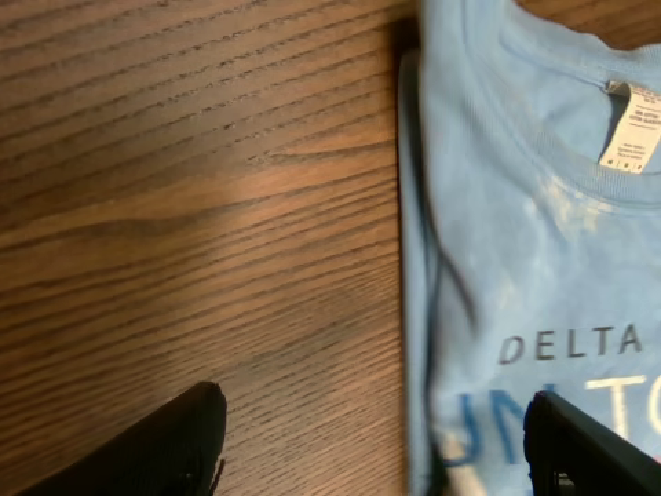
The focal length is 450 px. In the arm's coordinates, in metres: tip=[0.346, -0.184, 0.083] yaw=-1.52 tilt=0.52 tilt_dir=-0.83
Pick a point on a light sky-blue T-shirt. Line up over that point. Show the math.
Light sky-blue T-shirt: pixel (565, 248)
Going straight down, the gripper lands at: (282, 302)
Error right in the image ≈ 0.120 m
Error up in the image ≈ 0.020 m
Image right, in the arm's axes = (cos(yaw), sin(yaw)) = (cos(-1.52), sin(-1.52)) = (0.051, -0.999)
Image up, in the arm's axes = (-sin(yaw), cos(yaw)) = (0.999, 0.051)
Move = error right * image right + error up * image up = 0.120 * (0.051, -0.999) + 0.020 * (0.999, 0.051) = (0.026, -0.119) m
Target = tip + move = (0.346, -0.184) + (0.026, -0.119) = (0.372, -0.303) m
Distance to move = sqrt(0.026^2 + (-0.119)^2) = 0.122 m
Lined up before moving (within 0.02 m)? 0.122 >= 0.02, so no
